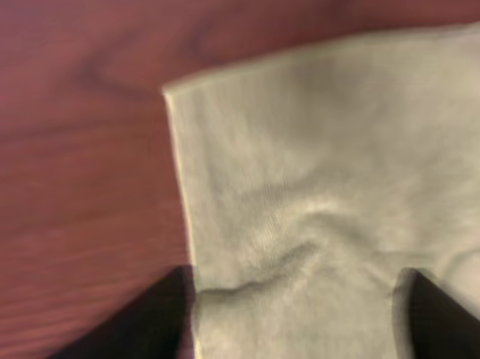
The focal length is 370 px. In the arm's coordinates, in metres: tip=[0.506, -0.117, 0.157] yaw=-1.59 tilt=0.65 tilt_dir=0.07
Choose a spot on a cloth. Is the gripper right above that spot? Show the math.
Cloth: pixel (390, 150)
Where the gripper would land: (307, 249)
Error right in the image ≈ 0.058 m
Error up in the image ≈ 0.068 m
Image right, in the arm's axes = (cos(yaw), sin(yaw)) = (cos(-1.59), sin(-1.59)) = (-0.019, -1.000)
Image up, in the arm's axes = (-sin(yaw), cos(yaw)) = (1.000, -0.019)
Move = error right × image right + error up × image up = 0.058 × (-0.019, -1.000) + 0.068 × (1.000, -0.019) = (0.067, -0.059) m
Goal = tip + move = (0.506, -0.117) + (0.067, -0.059) = (0.573, -0.176) m
Length of the move = √(0.067² + (-0.059)²) = 0.089 m
Lined up (within 0.02 m)? 0.089 ≥ 0.02, so no
